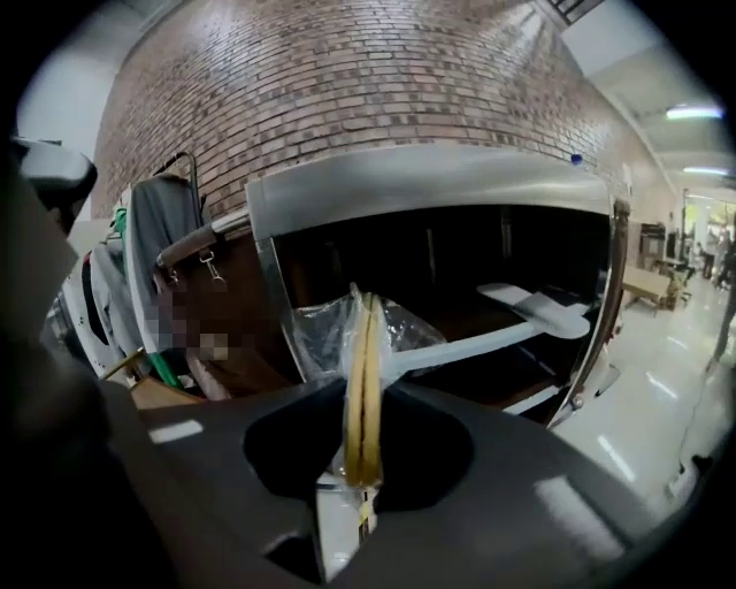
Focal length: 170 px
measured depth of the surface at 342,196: 18 cm.
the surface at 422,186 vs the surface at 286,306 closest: The surface at 422,186.
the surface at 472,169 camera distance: 17 cm.
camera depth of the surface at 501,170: 17 cm.
